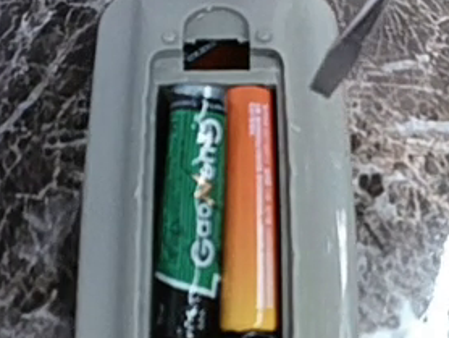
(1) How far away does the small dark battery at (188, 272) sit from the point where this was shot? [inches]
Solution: That's 3.5 inches.
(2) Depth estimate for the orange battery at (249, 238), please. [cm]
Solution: 8.9 centimeters, roughly.
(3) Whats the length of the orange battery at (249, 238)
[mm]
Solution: Maybe 42 millimeters.
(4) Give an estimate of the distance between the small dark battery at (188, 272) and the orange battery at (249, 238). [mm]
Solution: Roughly 11 millimeters.
